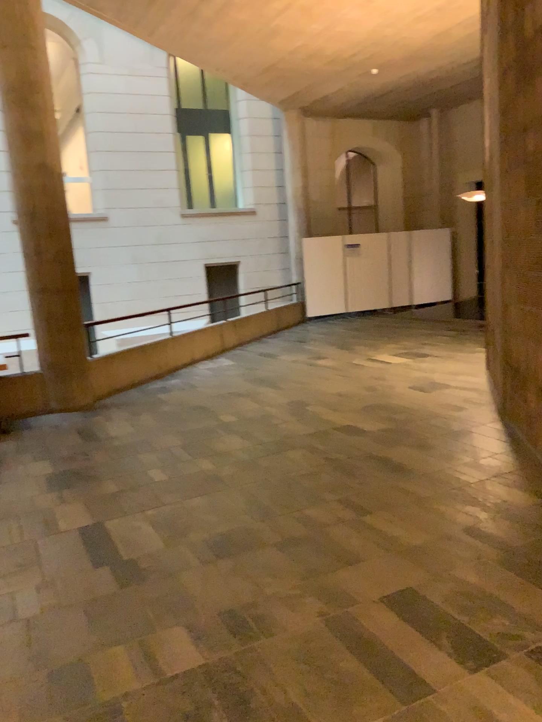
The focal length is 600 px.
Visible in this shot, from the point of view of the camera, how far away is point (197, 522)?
3.69 meters

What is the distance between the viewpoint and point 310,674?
2279 mm

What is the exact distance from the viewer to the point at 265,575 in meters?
3.00

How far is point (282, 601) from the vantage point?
277 centimetres

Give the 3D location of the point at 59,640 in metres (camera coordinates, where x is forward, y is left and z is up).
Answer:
(2.62, 0.93, -1.22)

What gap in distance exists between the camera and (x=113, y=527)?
3699 mm

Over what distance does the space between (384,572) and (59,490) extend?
8.37 feet

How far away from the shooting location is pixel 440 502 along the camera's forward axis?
12.1 feet

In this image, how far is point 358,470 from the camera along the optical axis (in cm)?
434

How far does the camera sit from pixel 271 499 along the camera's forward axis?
13.0ft

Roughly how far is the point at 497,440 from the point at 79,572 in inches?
125

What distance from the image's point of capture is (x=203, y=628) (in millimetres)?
2604

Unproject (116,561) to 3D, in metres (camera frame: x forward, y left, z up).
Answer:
(3.27, 0.85, -1.10)

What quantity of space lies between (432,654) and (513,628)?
0.38 m

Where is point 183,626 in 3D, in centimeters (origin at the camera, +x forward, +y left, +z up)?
(263, 39, -117)
